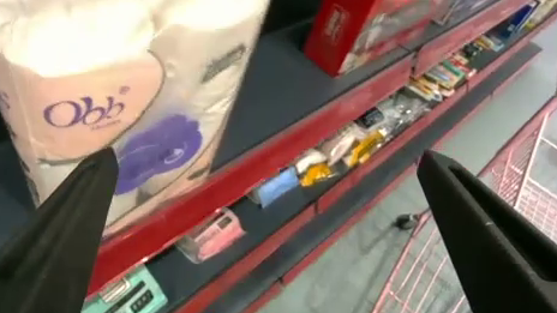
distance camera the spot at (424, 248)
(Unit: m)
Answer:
Somewhere near 1.508 metres.
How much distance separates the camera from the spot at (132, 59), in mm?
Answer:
Depth: 190 millimetres.
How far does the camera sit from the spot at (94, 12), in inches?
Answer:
The camera is 7.1 inches from the spot at (94, 12).
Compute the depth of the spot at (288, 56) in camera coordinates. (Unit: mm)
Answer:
Roughly 531 millimetres from the viewpoint.
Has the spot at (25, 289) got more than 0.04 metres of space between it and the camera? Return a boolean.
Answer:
True
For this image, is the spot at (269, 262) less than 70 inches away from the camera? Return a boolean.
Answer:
True
